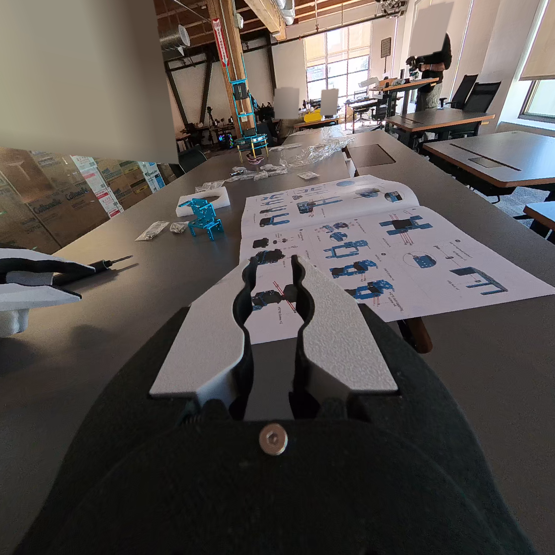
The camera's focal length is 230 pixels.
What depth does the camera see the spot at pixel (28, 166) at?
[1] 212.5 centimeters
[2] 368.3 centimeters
1
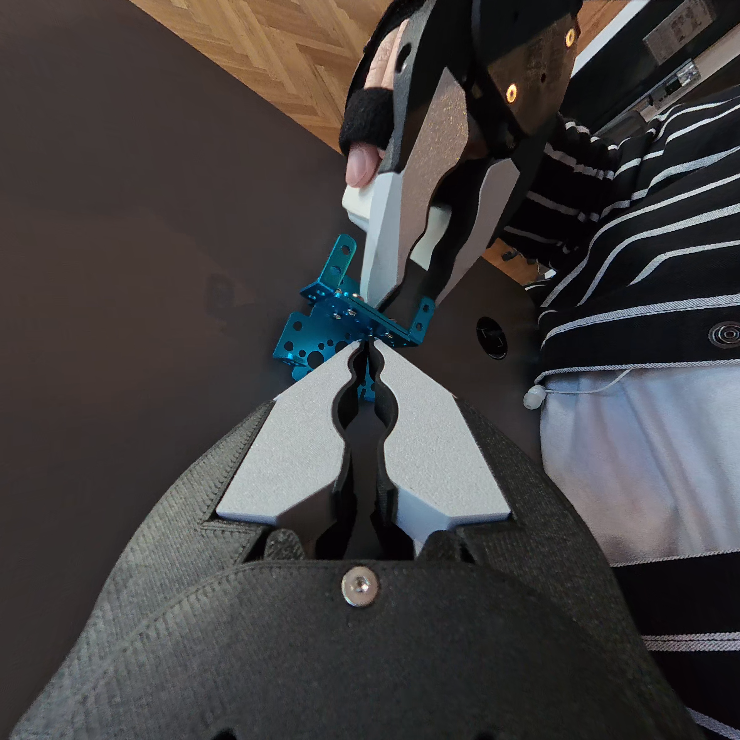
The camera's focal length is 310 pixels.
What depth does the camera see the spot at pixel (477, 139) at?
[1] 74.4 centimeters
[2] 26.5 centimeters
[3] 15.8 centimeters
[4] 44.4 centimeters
3
